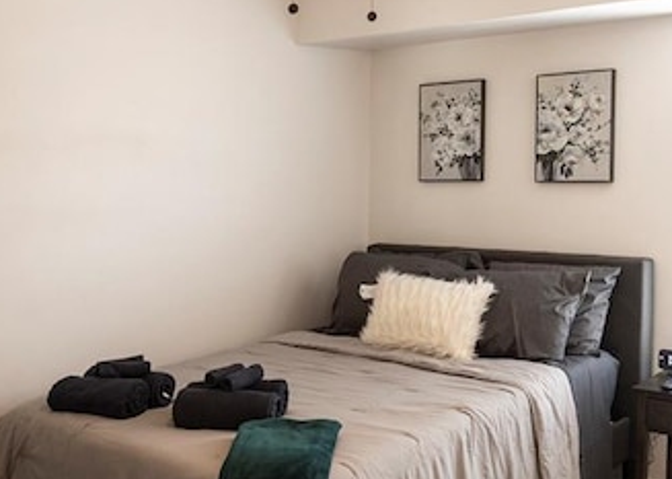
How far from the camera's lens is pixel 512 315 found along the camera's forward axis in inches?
149

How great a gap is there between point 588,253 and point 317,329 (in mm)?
1439

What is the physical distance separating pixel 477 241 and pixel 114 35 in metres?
2.04

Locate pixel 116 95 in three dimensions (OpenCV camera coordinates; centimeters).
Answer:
(-92, -60, 388)

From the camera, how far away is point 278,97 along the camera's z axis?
4606 millimetres

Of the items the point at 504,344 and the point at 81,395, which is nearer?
the point at 81,395

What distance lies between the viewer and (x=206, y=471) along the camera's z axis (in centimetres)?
253

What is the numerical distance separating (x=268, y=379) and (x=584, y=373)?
1.33 metres

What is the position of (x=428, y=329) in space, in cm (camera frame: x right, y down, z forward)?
(41, 40, 387)

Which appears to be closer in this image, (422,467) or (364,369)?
(422,467)

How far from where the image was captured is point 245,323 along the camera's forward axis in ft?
14.7

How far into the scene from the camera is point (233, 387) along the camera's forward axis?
2.94m

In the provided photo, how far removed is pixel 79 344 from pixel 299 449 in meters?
1.59

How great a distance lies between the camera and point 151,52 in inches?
158

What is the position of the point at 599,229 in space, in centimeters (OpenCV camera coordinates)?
(127, -5, 418)

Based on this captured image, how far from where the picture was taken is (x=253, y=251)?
14.8 ft

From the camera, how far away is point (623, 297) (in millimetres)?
3940

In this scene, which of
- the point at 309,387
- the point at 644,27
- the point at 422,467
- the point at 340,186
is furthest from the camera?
the point at 340,186

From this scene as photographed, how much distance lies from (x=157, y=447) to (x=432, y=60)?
9.35 ft

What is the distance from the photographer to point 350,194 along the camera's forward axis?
16.6 feet

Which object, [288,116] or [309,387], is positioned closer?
[309,387]

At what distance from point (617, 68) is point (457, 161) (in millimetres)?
991

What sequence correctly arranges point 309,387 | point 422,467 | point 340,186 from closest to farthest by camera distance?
point 422,467 → point 309,387 → point 340,186
